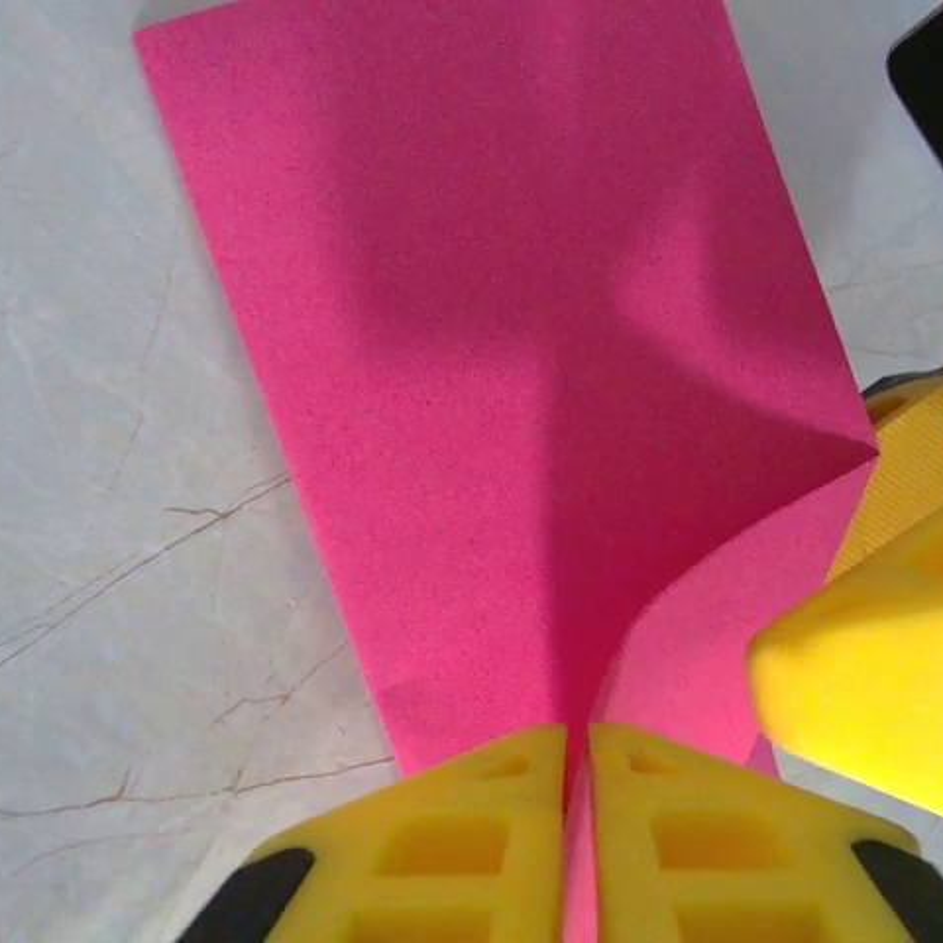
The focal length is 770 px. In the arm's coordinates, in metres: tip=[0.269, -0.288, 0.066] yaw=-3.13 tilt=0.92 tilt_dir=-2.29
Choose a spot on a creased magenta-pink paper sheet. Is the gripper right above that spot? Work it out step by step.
Creased magenta-pink paper sheet: pixel (501, 234)
Spot straight below the gripper: (414, 731)
Gap right in the image: about 0.004 m
Gap up in the image: about 0.080 m
Image right, in the arm's axes = (cos(yaw), sin(yaw)) = (cos(-3.13), sin(-3.13)) = (-1.000, -0.012)
Image up, in the arm's axes = (-sin(yaw), cos(yaw)) = (0.012, -1.000)
Move = gap right * image right + gap up * image up = 0.004 * (-1.000, -0.012) + 0.080 * (0.012, -1.000) = (-0.003, -0.080) m
Goal = tip + move = (0.269, -0.288) + (-0.003, -0.080) = (0.266, -0.368) m
Distance to move = sqrt((-0.003)^2 + (-0.080)^2) = 0.080 m
Lined up (within 0.02 m)? 0.080 >= 0.02, so no
